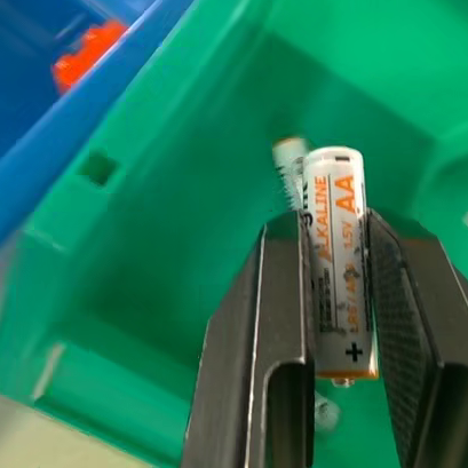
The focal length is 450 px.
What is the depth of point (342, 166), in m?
0.096
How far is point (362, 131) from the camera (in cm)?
20.1
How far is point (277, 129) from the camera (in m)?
0.187
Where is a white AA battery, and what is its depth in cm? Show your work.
Location: (333, 263)
Edge pixels: (330, 146), (350, 382)
Apparent span = sqrt((350 - 330)^2 + (382 - 146)^2) = 237 px
Actual span ≈ 5.0 cm
Depth = focal length * actual span / apparent span = 450 * 5.0 / 237 = 9.5 cm
